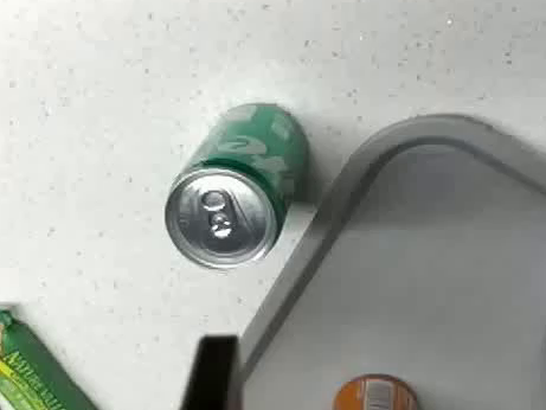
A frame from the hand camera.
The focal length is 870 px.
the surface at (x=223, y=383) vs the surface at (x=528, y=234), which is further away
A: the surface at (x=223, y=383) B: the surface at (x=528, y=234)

B

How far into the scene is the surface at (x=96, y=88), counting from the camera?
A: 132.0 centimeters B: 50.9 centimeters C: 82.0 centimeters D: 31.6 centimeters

B

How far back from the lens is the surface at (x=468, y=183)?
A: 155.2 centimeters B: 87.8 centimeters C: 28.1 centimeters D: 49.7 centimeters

D

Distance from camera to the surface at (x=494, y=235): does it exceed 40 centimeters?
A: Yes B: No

A

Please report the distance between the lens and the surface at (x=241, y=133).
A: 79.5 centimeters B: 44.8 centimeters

B

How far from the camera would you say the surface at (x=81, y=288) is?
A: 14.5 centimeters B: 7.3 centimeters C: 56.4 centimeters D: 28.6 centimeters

C

